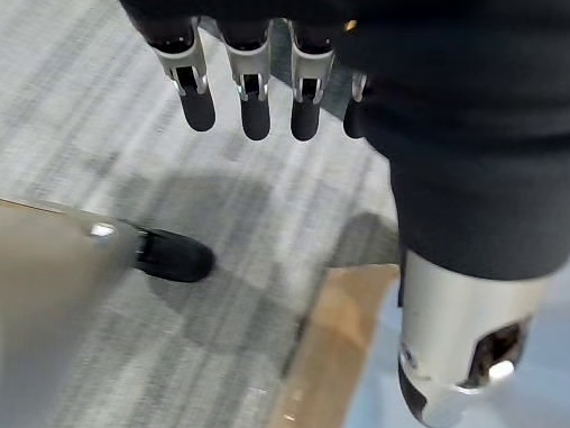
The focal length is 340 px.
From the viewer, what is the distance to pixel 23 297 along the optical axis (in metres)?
0.154

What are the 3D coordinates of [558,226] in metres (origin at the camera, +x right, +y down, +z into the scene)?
(0.048, 0.002, 0.058)

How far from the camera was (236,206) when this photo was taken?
1.826 ft

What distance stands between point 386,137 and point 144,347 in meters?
0.516

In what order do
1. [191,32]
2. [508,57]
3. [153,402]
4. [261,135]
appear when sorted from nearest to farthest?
[508,57] → [191,32] → [261,135] → [153,402]

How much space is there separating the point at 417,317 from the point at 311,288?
485 mm

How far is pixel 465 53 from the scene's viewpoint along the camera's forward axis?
0.157 feet

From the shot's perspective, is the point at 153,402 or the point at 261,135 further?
the point at 153,402

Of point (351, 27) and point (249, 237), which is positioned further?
point (249, 237)

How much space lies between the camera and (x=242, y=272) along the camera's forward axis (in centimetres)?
53.8

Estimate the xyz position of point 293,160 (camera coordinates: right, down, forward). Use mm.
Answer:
(15, -95, 597)

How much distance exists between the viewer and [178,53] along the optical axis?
0.451 ft

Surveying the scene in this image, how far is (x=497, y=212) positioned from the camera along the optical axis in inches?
2.30

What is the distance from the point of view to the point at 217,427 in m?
0.487

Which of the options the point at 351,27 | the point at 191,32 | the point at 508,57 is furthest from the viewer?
the point at 191,32

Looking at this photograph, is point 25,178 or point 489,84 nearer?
point 489,84

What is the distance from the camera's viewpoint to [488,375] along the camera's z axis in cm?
8.1

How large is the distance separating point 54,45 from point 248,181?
1.186 feet

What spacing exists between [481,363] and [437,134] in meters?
0.058

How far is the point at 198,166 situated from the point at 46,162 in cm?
20.7

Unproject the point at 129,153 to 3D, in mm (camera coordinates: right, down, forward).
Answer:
(-237, -92, 530)

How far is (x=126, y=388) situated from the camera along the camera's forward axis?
1.546 ft

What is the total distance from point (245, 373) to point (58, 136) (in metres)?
0.444
